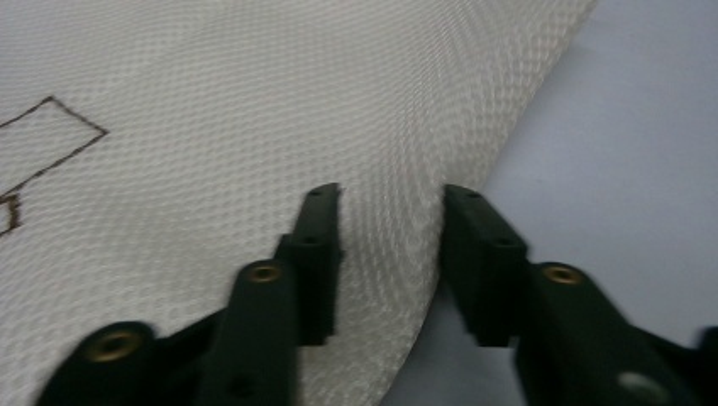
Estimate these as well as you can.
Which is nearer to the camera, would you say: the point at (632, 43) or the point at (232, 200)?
the point at (232, 200)

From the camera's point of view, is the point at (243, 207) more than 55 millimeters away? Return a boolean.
true

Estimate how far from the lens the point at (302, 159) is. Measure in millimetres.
151 millimeters

